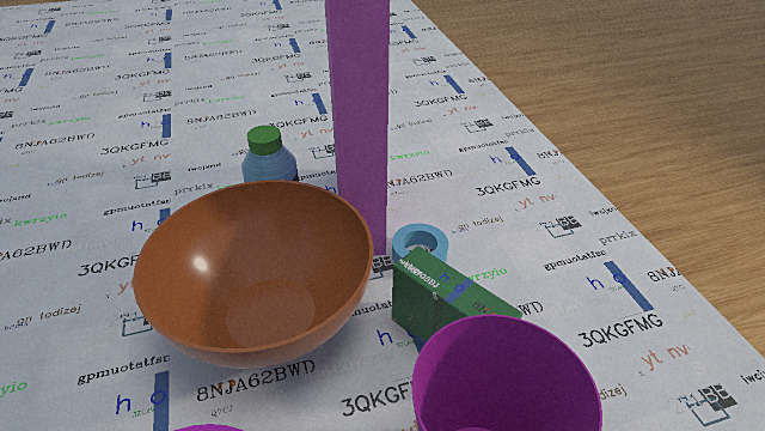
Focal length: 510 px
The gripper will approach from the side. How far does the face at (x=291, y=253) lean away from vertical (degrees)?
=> 46
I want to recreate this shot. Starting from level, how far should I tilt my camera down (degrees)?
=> 42
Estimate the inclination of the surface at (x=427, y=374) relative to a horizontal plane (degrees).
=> 81
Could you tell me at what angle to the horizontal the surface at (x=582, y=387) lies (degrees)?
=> 83
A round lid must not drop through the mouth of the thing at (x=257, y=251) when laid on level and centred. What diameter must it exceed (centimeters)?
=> 16.9
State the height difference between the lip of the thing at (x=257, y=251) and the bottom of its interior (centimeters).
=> 7.3
